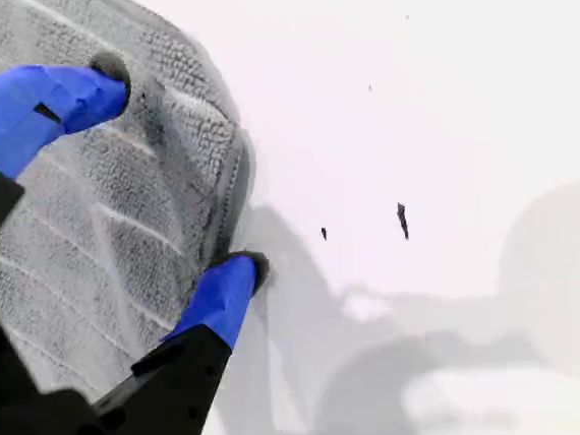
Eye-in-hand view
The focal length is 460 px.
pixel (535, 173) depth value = 9.8 cm.
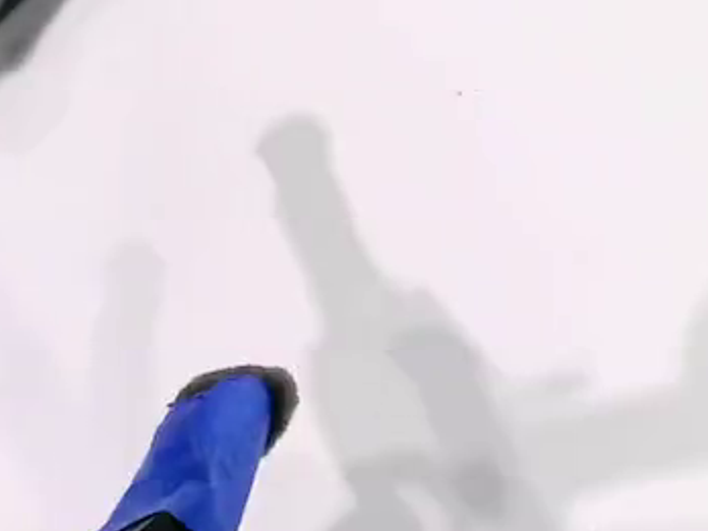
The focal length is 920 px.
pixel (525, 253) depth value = 18.6 cm.
